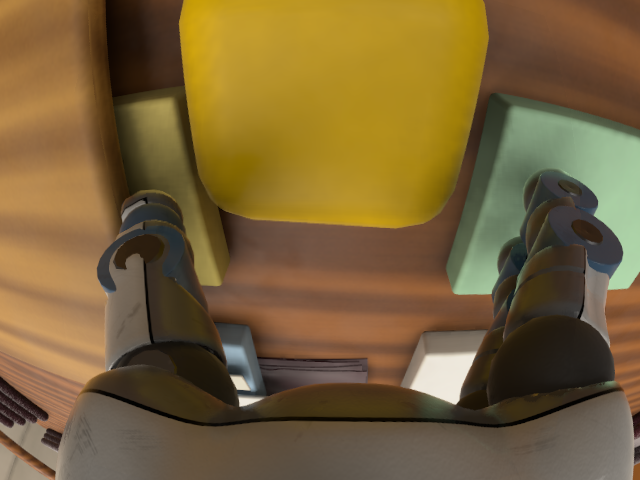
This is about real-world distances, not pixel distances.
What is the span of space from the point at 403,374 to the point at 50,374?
21.66 inches

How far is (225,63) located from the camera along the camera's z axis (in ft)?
0.24

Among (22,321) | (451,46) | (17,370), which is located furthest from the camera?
(17,370)

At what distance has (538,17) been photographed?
91mm

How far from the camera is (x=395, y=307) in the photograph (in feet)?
0.67

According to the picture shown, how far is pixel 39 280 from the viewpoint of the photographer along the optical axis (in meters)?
0.13

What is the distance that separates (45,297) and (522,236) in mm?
219

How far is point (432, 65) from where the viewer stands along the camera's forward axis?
6.9cm

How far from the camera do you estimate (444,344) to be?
206 millimetres

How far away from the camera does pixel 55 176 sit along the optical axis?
99 millimetres

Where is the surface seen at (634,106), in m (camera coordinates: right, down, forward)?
(0.157, -0.067, 0.103)

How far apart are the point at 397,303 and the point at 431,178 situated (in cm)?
12.4

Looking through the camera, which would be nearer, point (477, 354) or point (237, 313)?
point (477, 354)

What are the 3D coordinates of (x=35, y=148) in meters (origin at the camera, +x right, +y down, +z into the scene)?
(-0.111, -0.036, 0.093)

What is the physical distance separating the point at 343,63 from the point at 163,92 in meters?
0.08

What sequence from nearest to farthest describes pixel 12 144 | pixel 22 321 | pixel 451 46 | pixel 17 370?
pixel 451 46 < pixel 12 144 < pixel 22 321 < pixel 17 370

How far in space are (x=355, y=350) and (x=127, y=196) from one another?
188mm

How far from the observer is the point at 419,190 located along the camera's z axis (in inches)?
3.65

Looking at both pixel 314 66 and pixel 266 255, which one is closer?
pixel 314 66

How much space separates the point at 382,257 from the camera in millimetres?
176

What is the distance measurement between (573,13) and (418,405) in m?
0.15

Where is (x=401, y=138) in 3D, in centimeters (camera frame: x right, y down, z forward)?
(2.1, -2.6, 8.2)

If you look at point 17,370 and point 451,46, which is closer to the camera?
point 451,46
